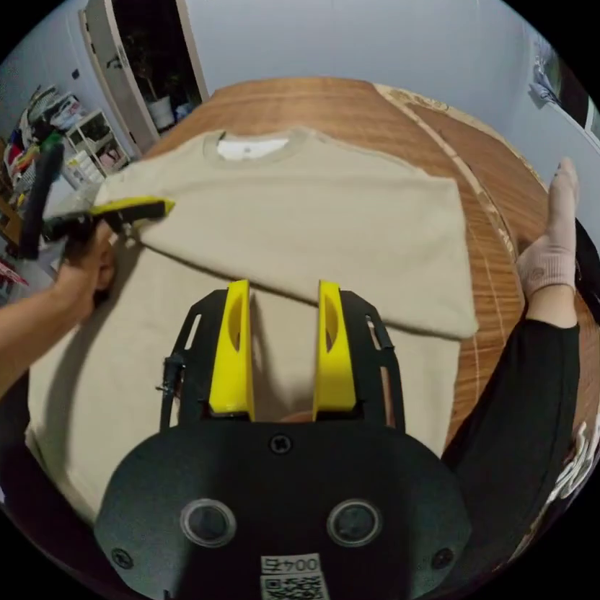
From this vantage point, how far off is the surface at 433,389? [centimetres] Number only.
=> 15.3
Judging by depth only, is the surface at 246,129 nearer to the viewer than the surface at 257,246? Write 1 for yes and 0 for no.
=> 0
How much further from the lens than the surface at 335,371 is the surface at 151,385? [centimetres] Number only.
=> 8.2
Which one is more distant from the lens: the surface at 266,347 or the surface at 243,161?
=> surface at 243,161
Distance of the surface at 266,347 relative to the surface at 335,371? [centimetres] Number only.
=> 11.2
